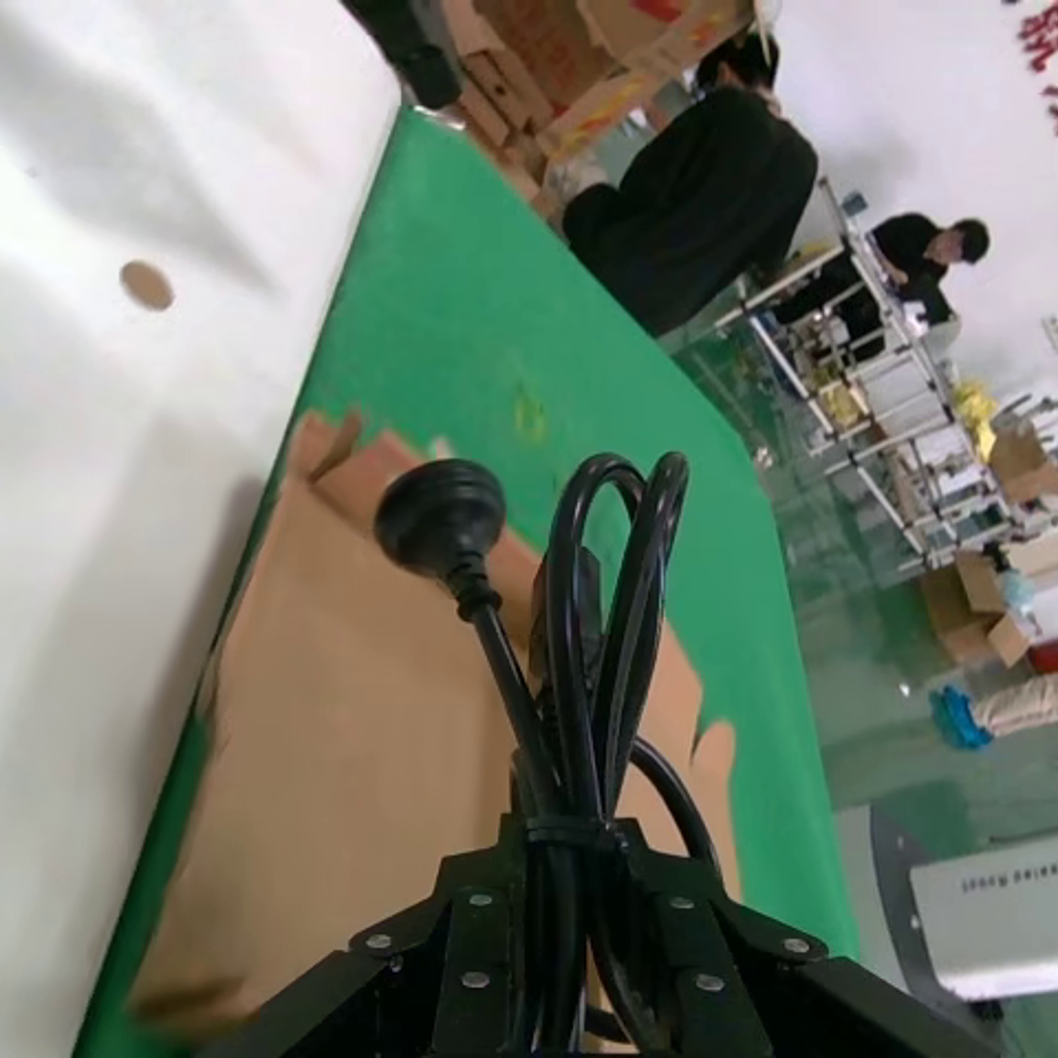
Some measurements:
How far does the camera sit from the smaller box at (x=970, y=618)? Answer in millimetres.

That's 4954mm.

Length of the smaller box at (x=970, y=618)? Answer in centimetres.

Looks like 57.1cm.

